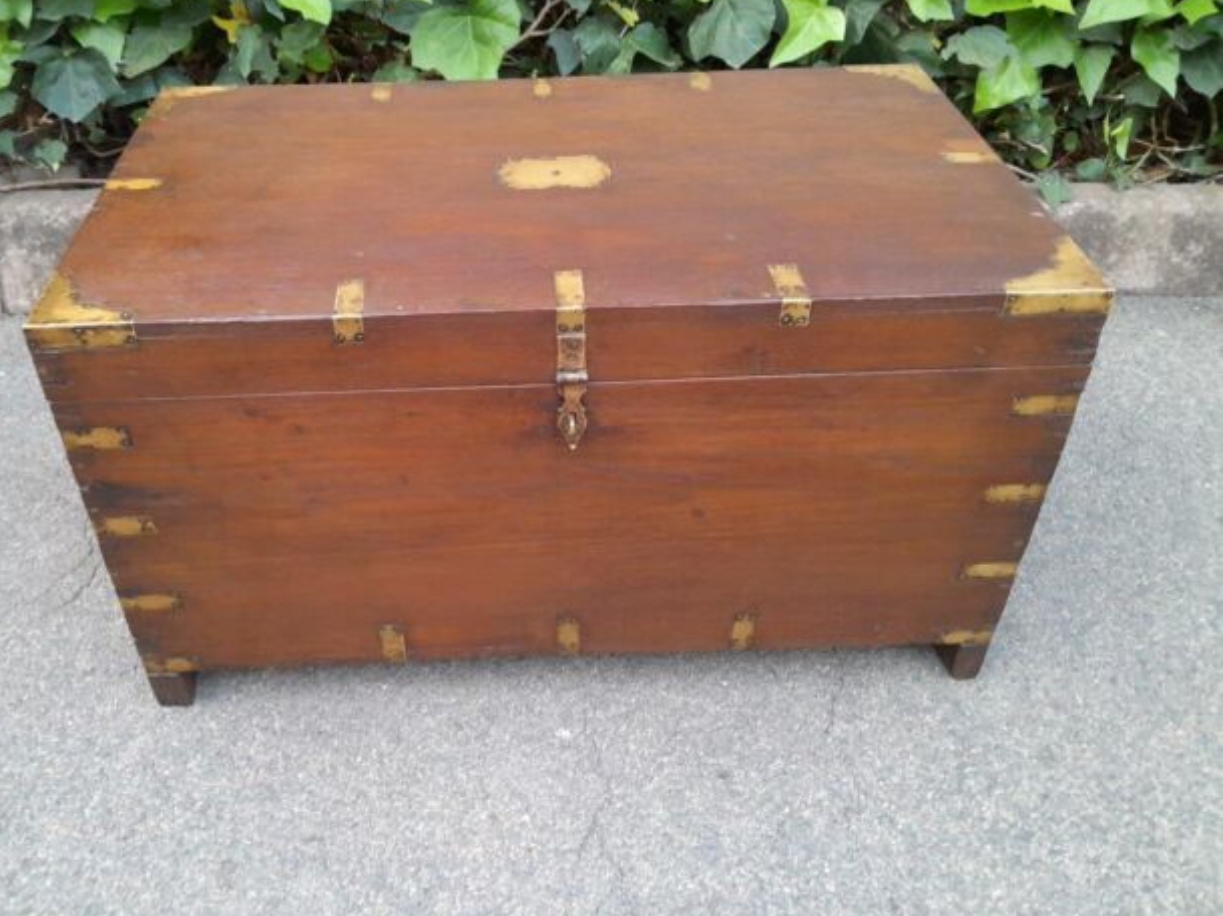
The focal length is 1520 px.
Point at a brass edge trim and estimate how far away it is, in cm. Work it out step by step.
Location: (75, 322)
Endpoints: (31, 314), (135, 334)
Apparent size = √((135 − 31)² + (334 − 314)²) = 106 px
Real size ≈ 8.8 cm
Depth = focal length × real size ÷ apparent size = 1520 × 8.8 ÷ 106 = 126.2 cm
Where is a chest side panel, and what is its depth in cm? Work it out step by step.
Location: (569, 519)
Endpoints: (103, 535), (1043, 495)
Apparent size = √((1043 − 103)² + (535 − 495)²) = 941 px
Real size ≈ 86.5 cm
Depth = focal length × real size ÷ apparent size = 1520 × 86.5 ÷ 941 = 139.7 cm
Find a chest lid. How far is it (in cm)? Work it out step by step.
Location: (589, 203)
Endpoints: (75, 244), (1063, 236)
Apparent size = √((1063 − 75)² + (244 − 236)²) = 988 px
Real size ≈ 88.8 cm
Depth = focal length × real size ÷ apparent size = 1520 × 88.8 ÷ 988 = 136.6 cm
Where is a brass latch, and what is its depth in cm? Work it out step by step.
Location: (571, 356)
Endpoints: (569, 272), (573, 448)
Apparent size = √((573 − 569)² + (448 − 272)²) = 176 px
Real size ≈ 15.0 cm
Depth = focal length × real size ÷ apparent size = 1520 × 15.0 ÷ 176 = 129.5 cm
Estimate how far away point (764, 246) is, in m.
1.343
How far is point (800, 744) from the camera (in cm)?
147.6
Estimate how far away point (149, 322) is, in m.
1.263
